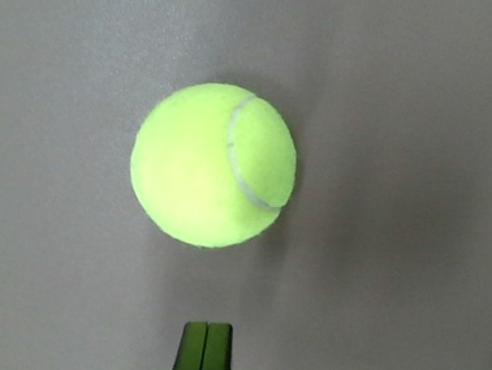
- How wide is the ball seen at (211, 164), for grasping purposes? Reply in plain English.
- Looks like 0.066 m.
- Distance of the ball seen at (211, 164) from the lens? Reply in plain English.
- Depth: 0.188 m.
